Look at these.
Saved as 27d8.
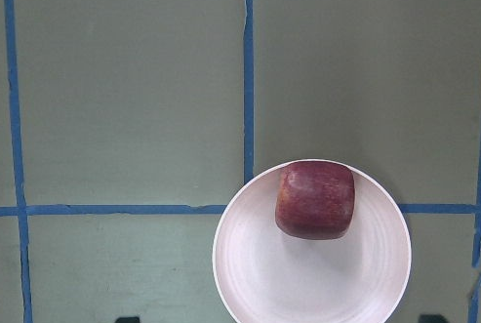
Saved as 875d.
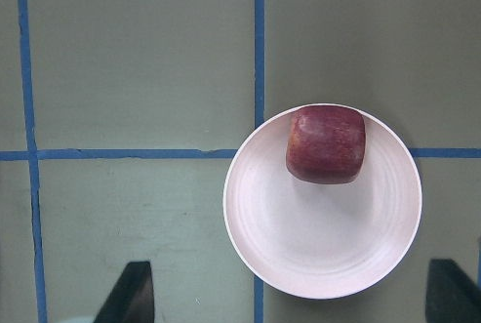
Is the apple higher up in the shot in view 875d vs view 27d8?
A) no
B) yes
B
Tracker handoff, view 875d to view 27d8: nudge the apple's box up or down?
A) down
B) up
A
